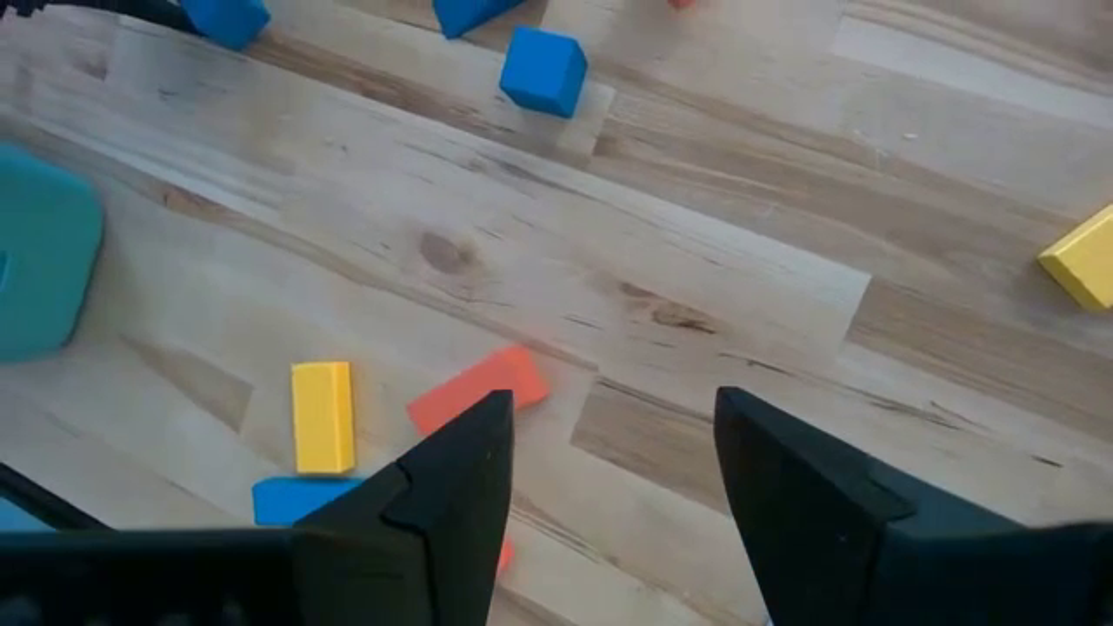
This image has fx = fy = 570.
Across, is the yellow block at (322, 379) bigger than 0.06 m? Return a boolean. False
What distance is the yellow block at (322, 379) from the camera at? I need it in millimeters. About 307 mm.
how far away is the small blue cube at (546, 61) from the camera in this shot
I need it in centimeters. About 25.7 cm.
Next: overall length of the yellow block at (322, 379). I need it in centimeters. About 6.1 cm.
